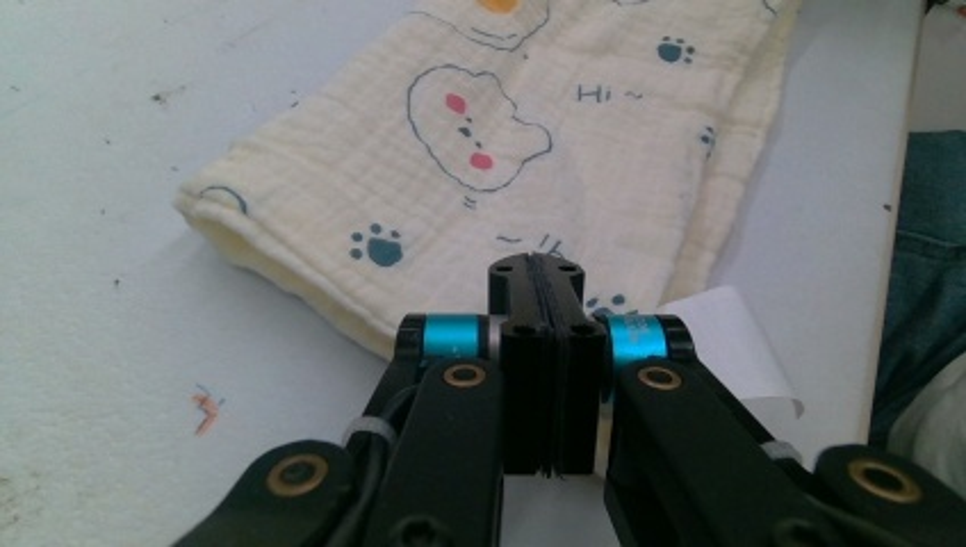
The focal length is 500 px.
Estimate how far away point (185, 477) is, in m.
0.12
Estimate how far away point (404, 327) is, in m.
0.09
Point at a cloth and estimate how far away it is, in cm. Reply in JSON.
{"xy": [538, 126], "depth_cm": 19.2}
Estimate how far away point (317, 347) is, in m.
0.14
